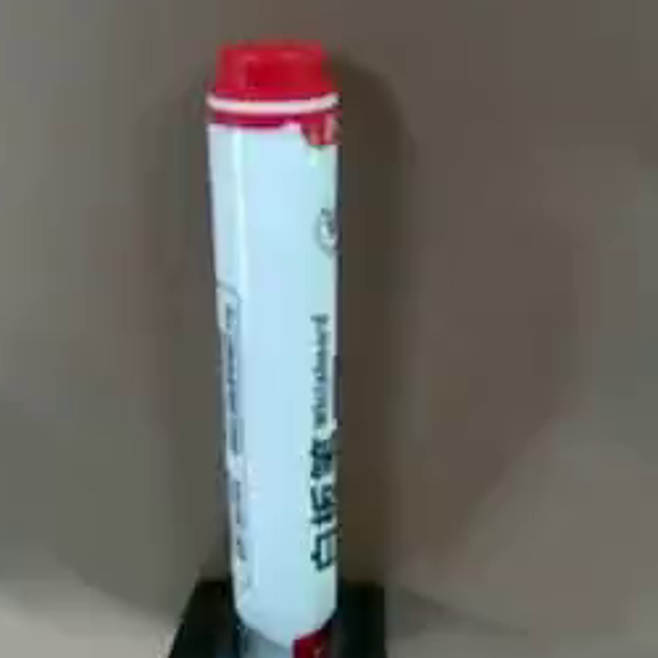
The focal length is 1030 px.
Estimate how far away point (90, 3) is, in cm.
12.2
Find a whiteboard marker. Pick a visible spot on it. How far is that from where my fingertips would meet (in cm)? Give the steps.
Where the fingertips would meet: at (292, 638), depth ≈ 15.6 cm
Whiteboard marker: at (275, 96), depth ≈ 10.6 cm
Ahead = object depth − fingertip depth = 10.6 − 15.6 = -5.0 cm
Right of the fingertips ≈ 0.1 cm
Down from the fingertips ≈ -7.3 cm
Total distance = √(ahead² + right² + down²) = √((-5.0)² + 0.1² + (-7.3)²) = 8.8 cm
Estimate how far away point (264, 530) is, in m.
0.126
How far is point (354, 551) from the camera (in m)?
0.147
